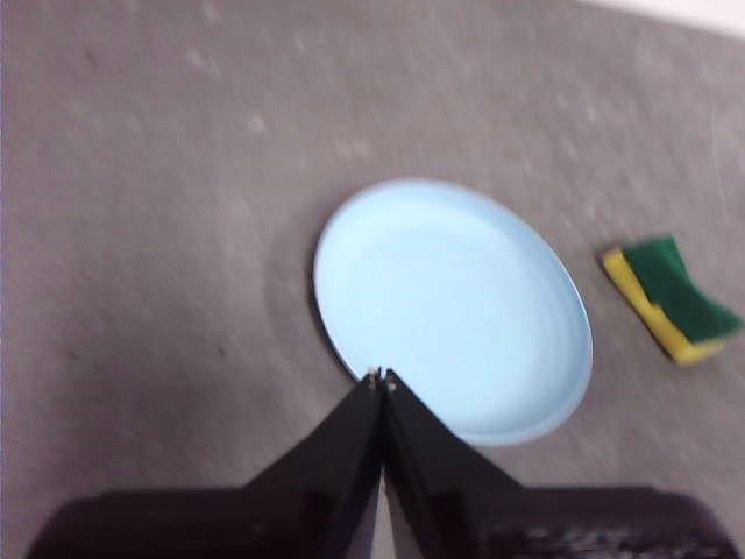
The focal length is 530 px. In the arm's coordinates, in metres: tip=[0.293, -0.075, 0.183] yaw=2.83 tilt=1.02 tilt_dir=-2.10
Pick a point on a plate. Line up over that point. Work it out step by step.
Plate: at (440, 290)
Where the gripper would land: (270, 528)
Error right in the picture ≈ 0.101 m
Error up in the picture ≈ 0.161 m
Picture right, in the arm's axes = (cos(yaw), sin(yaw)) = (cos(2.83), sin(2.83)) = (-0.952, 0.307)
Picture up, in the arm's axes = (-sin(yaw), cos(yaw)) = (-0.307, -0.952)
Move = error right · picture right + error up · picture up = 0.101 · (-0.952, 0.307) + 0.161 · (-0.307, -0.952) = (-0.146, -0.122) m
New position = tip + move = (0.293, -0.075) + (-0.146, -0.122) = (0.147, -0.197) m
Distance to move = √((-0.146)² + (-0.122)²) = 0.190 m
Lined up already (within 0.02 m)? 0.190 ≥ 0.02, so no
